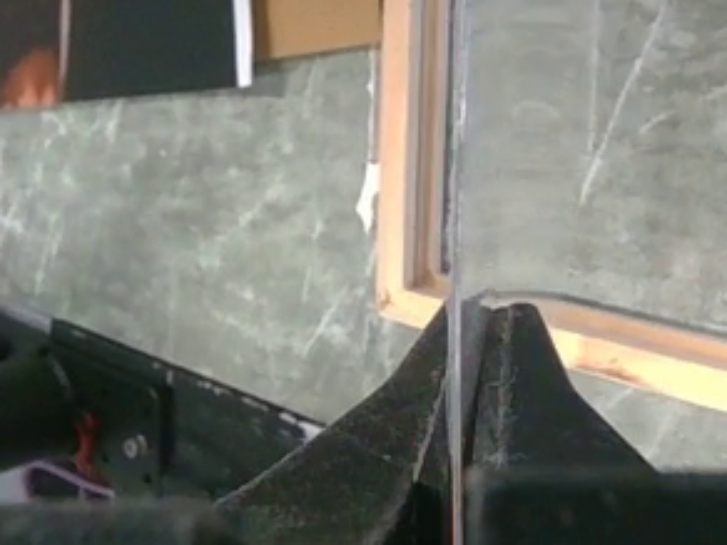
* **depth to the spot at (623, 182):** 41.1 centimeters
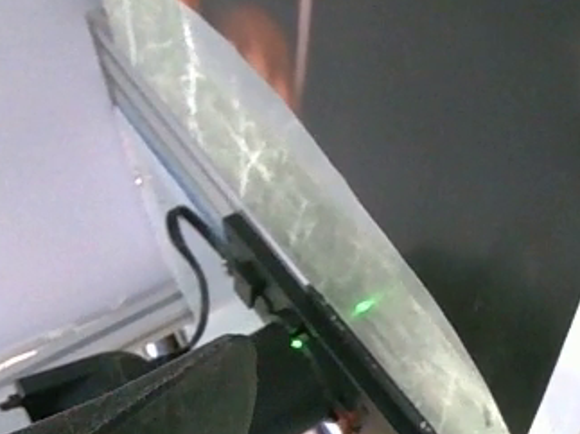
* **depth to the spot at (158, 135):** 56.8 centimeters
